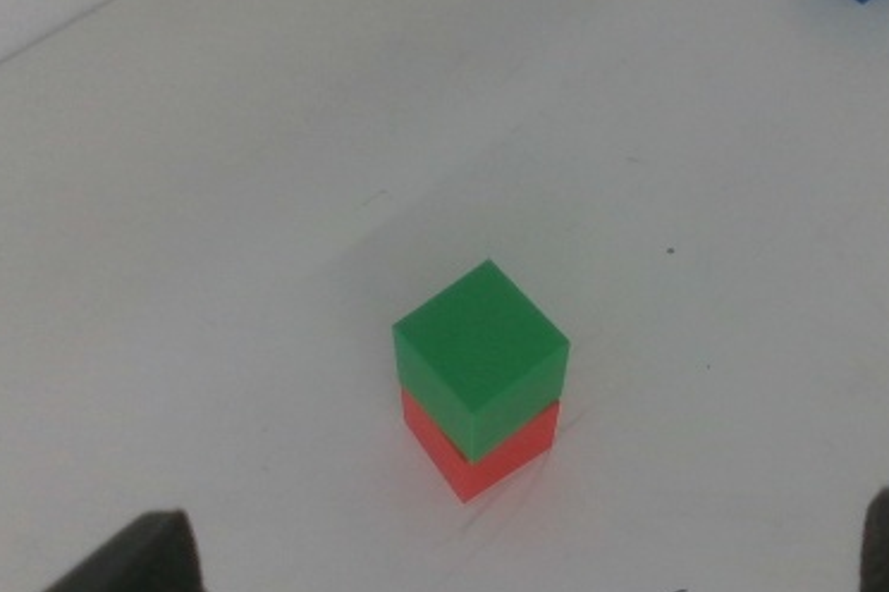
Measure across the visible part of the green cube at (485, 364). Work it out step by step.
Physical span ~ 6.5 cm
Opposite edges: (433, 296), (529, 421)
Span in pixels = sqrt((529 - 433)**2 + (421 - 296)**2) = 158 px
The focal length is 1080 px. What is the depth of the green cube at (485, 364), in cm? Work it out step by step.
Distance = focal length * physical span / span in pixels = 1080 * 6.5 / 158 = 44.4 cm
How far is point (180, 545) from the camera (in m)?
0.112
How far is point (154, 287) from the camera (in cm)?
56.5
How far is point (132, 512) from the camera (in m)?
0.497
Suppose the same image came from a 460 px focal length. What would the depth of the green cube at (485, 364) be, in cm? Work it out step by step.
Distance = focal length * physical span / span in pixels = 460 * 6.5 / 158 = 18.9 cm
